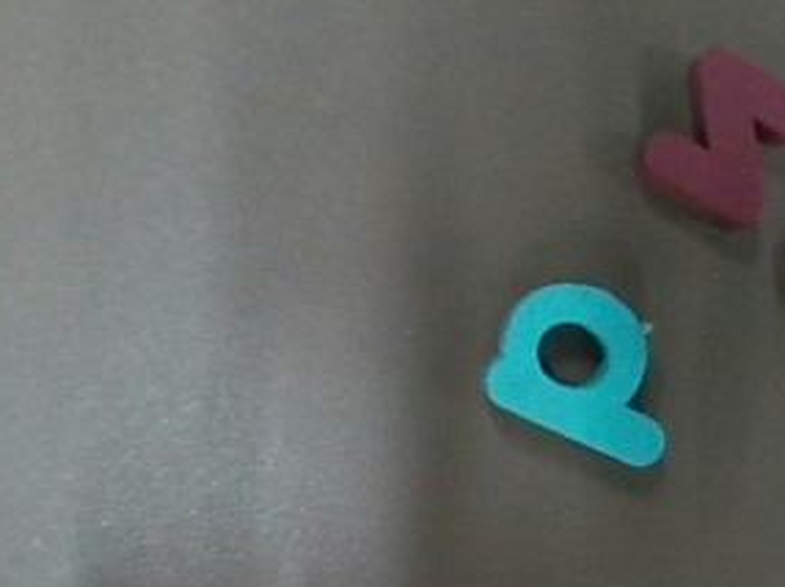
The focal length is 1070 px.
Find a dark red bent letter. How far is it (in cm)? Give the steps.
Position in the image: (725, 133)
Opposite edges: (686, 207), (762, 70)
Size in pixels = sqrt((762 - 686)^2 + (207 - 70)^2) = 157 px
Real size ≈ 2.6 cm
Distance = focal length * real size / size in pixels = 1070 * 2.6 / 157 = 17.7 cm
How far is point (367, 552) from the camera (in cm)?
18.0
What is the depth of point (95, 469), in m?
0.175
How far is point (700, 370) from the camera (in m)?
0.186
